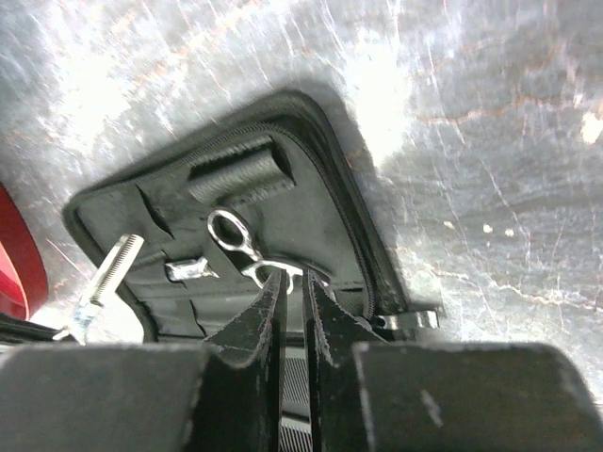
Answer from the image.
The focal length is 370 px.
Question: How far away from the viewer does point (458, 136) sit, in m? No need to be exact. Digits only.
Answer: 0.12

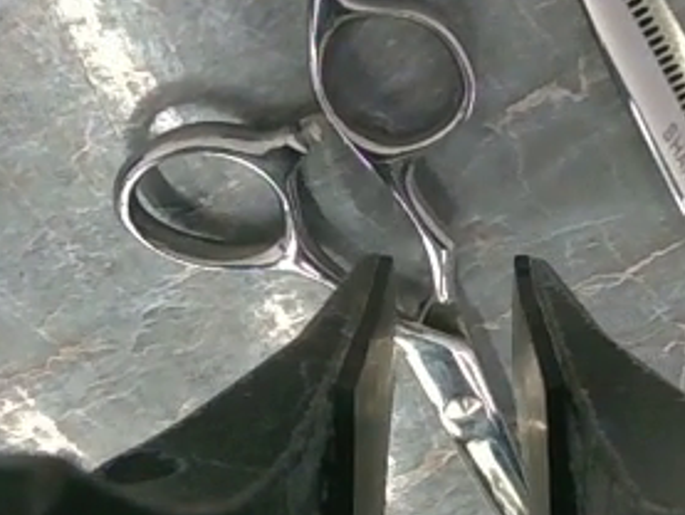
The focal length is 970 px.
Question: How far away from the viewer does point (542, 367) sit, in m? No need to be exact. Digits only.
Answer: 0.11

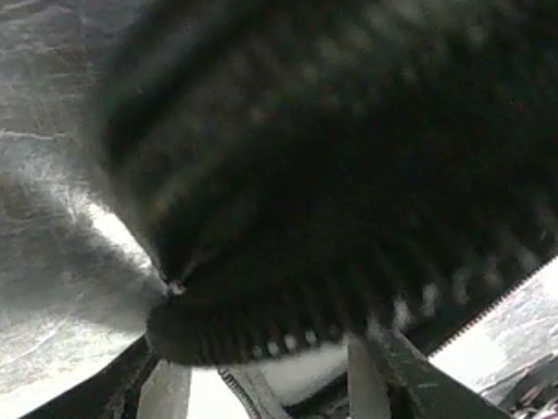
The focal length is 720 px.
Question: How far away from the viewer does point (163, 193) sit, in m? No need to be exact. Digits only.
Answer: 0.10

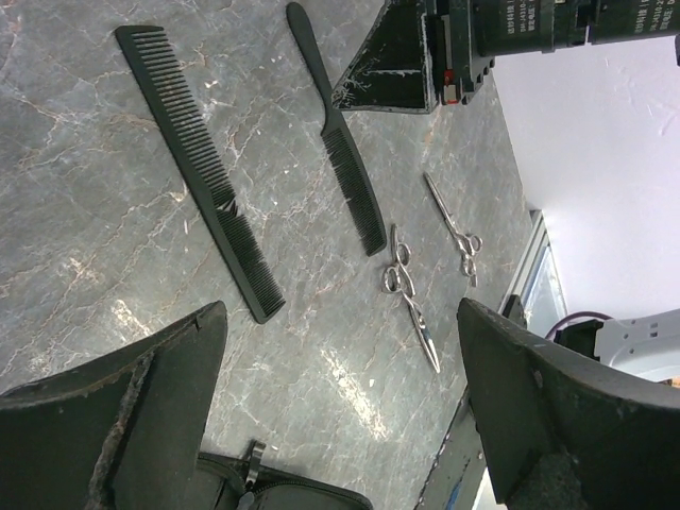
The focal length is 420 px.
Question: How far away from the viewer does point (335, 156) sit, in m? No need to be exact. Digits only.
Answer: 0.34

